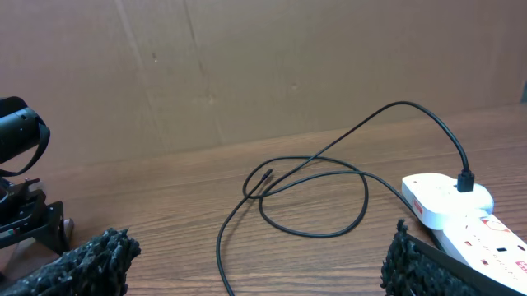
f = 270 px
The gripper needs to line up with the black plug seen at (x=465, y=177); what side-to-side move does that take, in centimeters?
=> Roughly 21.4 centimetres to the right for the black plug seen at (x=465, y=177).
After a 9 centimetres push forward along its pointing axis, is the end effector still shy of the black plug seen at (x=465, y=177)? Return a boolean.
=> true
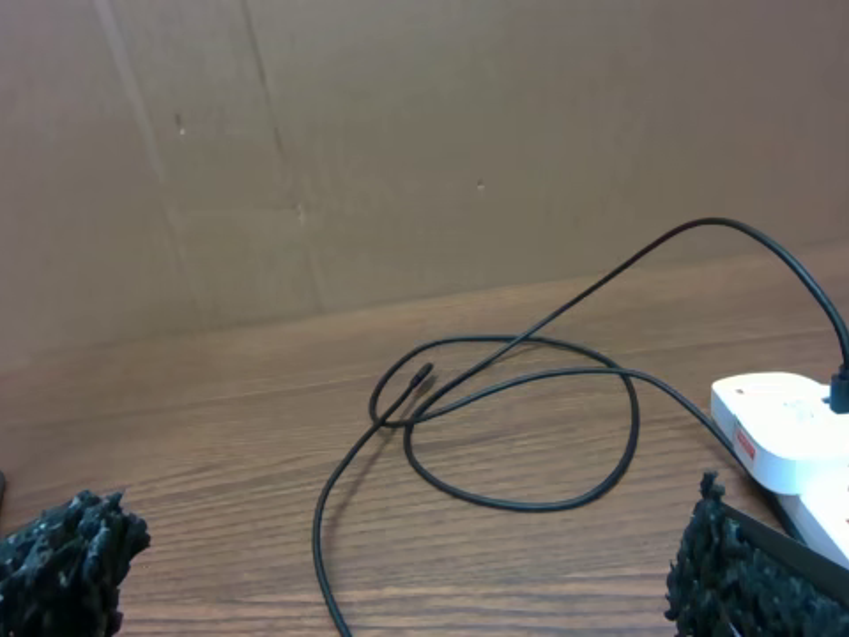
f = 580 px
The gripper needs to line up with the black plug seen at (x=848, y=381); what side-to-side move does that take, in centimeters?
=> Roughly 21.4 centimetres to the right for the black plug seen at (x=848, y=381).
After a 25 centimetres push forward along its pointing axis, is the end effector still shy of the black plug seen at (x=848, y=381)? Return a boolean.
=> false
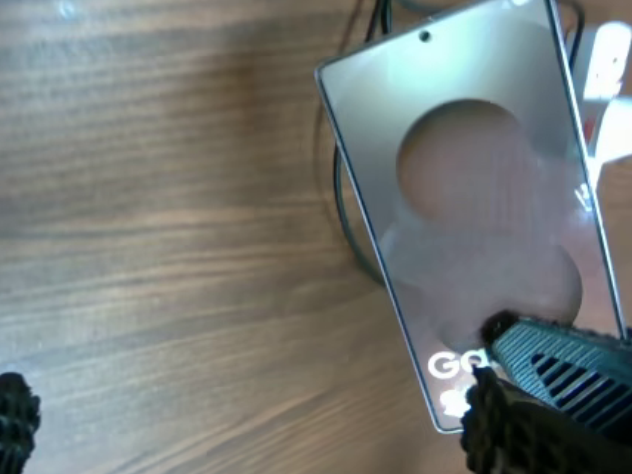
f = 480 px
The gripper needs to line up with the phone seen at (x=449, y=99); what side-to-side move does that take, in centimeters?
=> Roughly 6.8 centimetres to the right for the phone seen at (x=449, y=99).
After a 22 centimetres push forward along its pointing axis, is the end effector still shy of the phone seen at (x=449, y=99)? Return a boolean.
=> false
